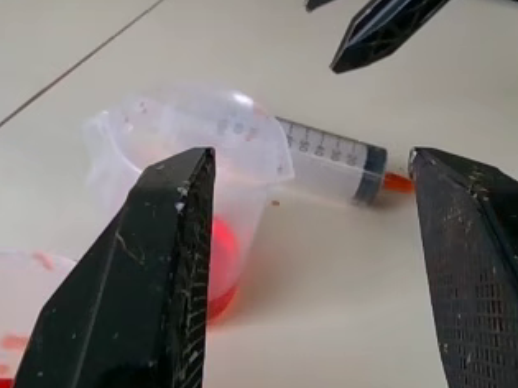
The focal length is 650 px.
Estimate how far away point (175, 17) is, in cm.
52.7
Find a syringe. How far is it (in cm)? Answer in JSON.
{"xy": [339, 168], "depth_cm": 37.6}
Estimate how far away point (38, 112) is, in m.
0.387
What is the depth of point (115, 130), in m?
0.285
